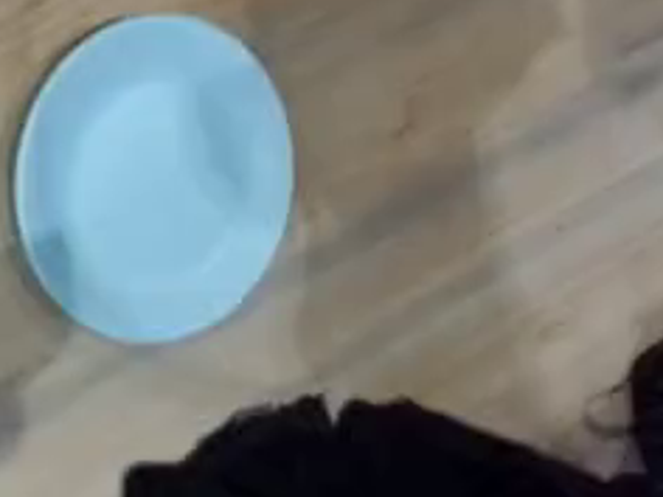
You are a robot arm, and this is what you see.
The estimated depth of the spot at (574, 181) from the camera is 52.3 cm.
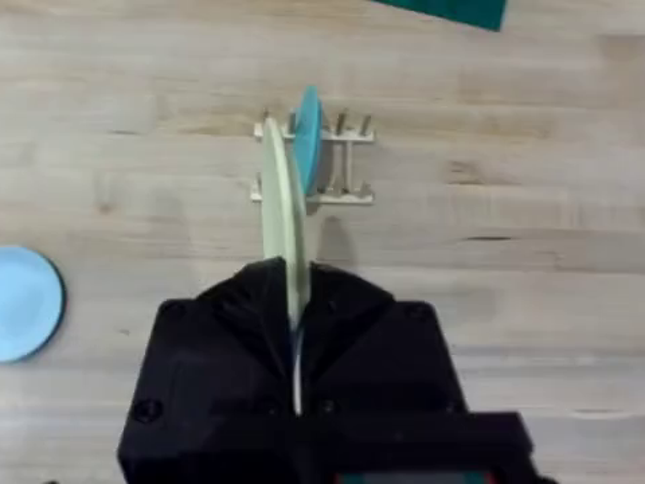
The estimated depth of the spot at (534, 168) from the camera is 54.5 cm.
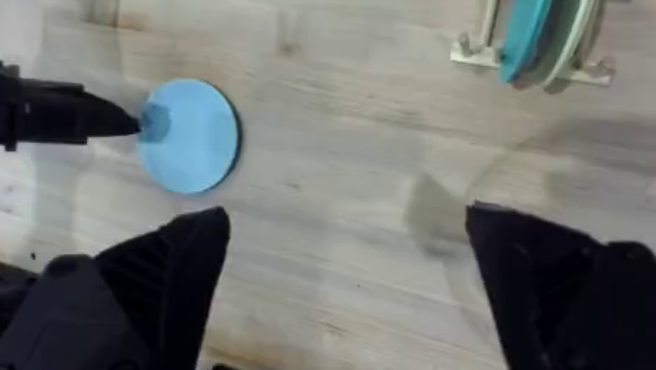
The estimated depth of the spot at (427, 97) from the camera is 45.9 cm.
